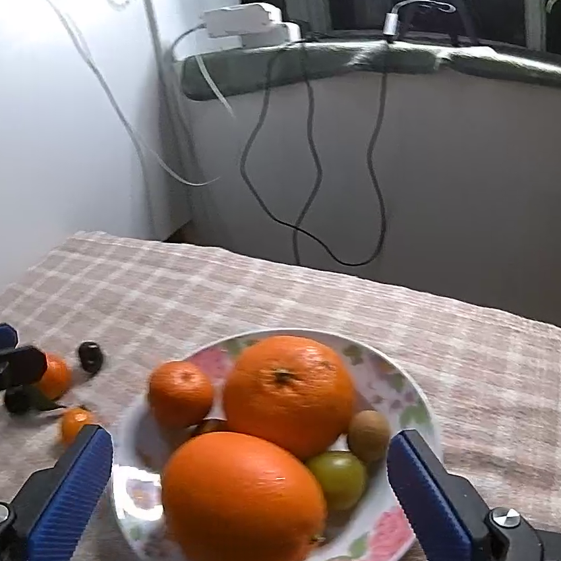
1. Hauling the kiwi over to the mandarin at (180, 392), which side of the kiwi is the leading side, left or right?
Left
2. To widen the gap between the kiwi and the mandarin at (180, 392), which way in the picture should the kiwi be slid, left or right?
Right
